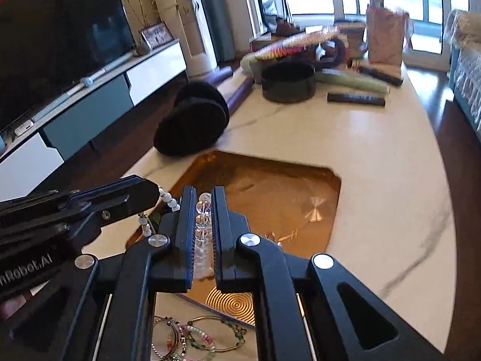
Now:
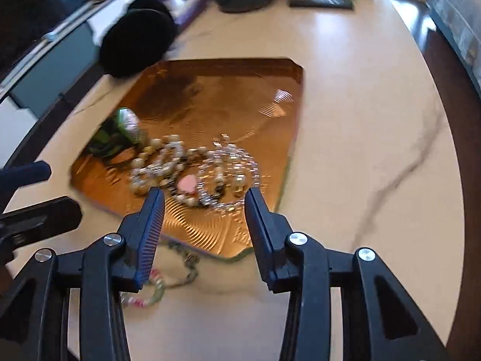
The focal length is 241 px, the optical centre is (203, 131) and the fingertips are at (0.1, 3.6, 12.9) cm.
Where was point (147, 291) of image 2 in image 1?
[200, 353]
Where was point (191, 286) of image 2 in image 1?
[238, 351]
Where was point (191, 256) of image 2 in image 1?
[240, 329]
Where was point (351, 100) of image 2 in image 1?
[376, 206]
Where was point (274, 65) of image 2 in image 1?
[315, 172]
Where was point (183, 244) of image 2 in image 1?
[234, 319]
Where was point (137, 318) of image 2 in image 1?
out of view
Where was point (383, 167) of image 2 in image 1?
[394, 265]
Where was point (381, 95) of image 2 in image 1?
[400, 200]
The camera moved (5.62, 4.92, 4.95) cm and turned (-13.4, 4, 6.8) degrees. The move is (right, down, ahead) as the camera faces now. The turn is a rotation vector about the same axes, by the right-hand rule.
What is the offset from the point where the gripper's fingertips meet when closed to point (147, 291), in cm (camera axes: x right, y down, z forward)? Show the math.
Same point in image 1: (200, 353)
Lens distortion: too large to triangulate
Depth ≈ 17.5 cm
Right of the camera ≈ -4.9 cm
Down from the camera ≈ 14.2 cm
Offset = (right, down, depth) − fingertips = (-4.9, 14.2, 17.5) − (0.1, 3.6, 12.9) = (-5.0, 10.6, 4.6) cm
Is that point where the fingertips would close? no
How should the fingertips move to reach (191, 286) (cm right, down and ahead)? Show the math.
Same point in image 1: (238, 351)
Lens distortion: too large to triangulate
Depth ≈ 17.0 cm
Right of the camera ≈ -1.0 cm
Down from the camera ≈ 12.9 cm
Offset = (right, down, depth) − fingertips = (-1.0, 12.9, 17.0) − (0.1, 3.6, 12.9) = (-1.1, 9.3, 4.1) cm
Is that point where the fingertips would close? no
